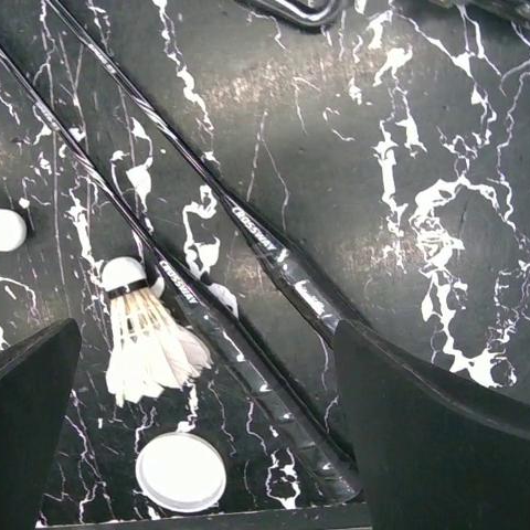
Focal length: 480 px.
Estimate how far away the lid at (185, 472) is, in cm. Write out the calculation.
Real size ≈ 6.7 cm
Endpoints: (136, 472), (225, 472)
Size in the image = 225 - 136 = 89 px
Distance = focal length * real size / size in the image = 480 * 6.7 / 89 = 36.1 cm
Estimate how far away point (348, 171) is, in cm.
27.5
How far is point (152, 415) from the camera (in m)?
0.34
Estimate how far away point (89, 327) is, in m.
0.33
